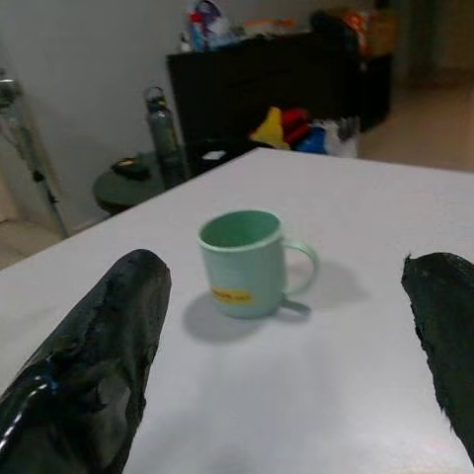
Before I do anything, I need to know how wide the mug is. 9.9 cm
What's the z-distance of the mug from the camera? 31.1 cm
